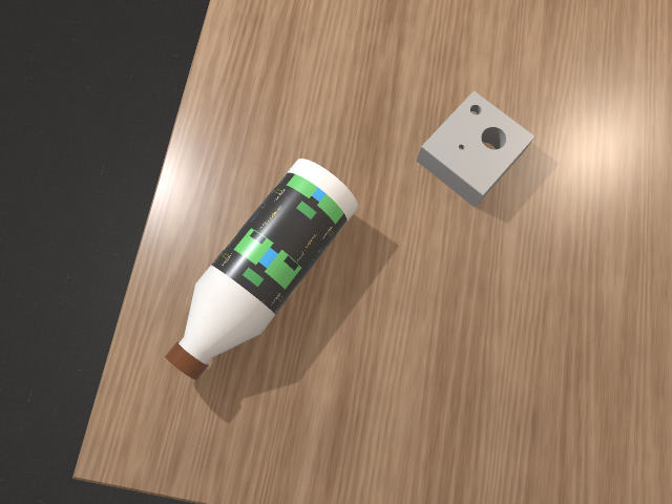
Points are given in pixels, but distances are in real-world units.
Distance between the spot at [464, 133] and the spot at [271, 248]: 7.5 inches
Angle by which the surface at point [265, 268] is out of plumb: 71°
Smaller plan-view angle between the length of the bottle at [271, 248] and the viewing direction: 38°
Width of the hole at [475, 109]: 0.4 inches
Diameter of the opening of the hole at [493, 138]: 0.8 inches
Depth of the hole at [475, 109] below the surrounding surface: 0.4 inches
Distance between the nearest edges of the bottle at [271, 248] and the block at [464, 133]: 3.0 inches
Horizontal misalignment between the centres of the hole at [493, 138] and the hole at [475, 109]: 1.2 inches
